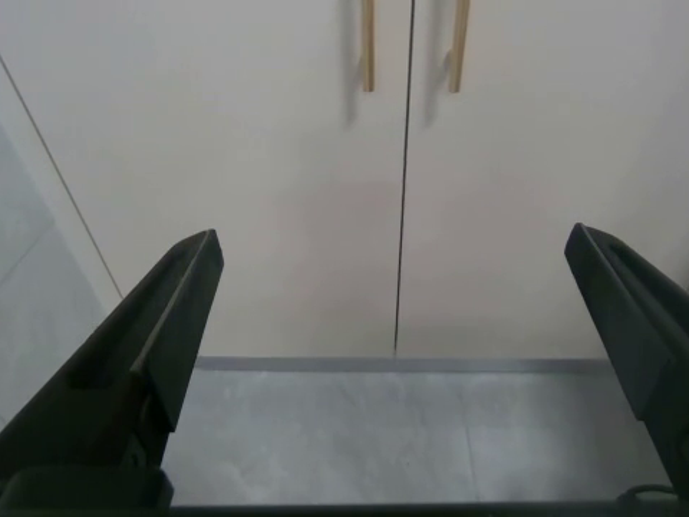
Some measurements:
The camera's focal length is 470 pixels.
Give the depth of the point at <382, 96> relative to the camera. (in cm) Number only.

45.9

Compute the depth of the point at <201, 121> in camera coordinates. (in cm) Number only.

48.7

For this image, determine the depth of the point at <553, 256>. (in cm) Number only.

58.5

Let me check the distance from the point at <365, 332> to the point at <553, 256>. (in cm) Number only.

29.1

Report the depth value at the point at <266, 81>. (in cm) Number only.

45.4

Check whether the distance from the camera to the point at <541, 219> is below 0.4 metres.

No

